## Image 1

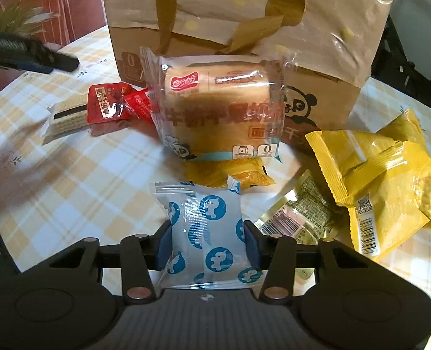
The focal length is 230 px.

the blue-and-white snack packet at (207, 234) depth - 12.1 centimeters
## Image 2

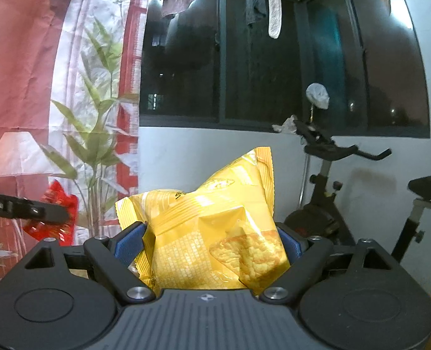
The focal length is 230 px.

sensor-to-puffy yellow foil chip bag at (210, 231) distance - 10.5 centimeters
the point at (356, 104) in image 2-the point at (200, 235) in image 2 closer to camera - the point at (200, 235) in image 2
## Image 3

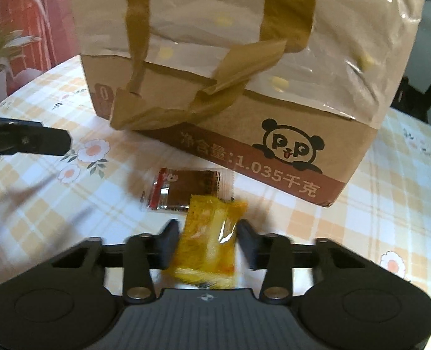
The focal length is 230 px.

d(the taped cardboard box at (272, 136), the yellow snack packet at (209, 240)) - 8.4 centimeters
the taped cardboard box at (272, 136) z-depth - 16.2 centimeters
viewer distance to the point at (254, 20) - 11.0 centimeters
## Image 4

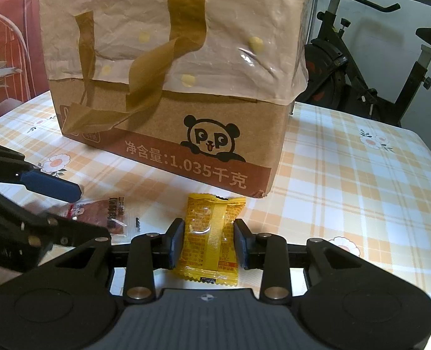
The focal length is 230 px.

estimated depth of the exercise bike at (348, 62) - 93.2 centimeters
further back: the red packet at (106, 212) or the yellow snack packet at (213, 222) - the red packet
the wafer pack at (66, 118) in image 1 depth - 22.2 centimeters
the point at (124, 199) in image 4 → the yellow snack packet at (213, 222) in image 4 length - 9.3 centimeters
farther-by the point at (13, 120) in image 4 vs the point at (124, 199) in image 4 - 14.9 centimeters
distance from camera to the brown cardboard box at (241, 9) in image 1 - 14.5 centimeters
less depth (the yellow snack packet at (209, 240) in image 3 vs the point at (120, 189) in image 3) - the yellow snack packet at (209, 240) in image 3
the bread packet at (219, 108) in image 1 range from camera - 14.9 centimeters
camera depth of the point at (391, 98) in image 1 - 30.8 centimeters
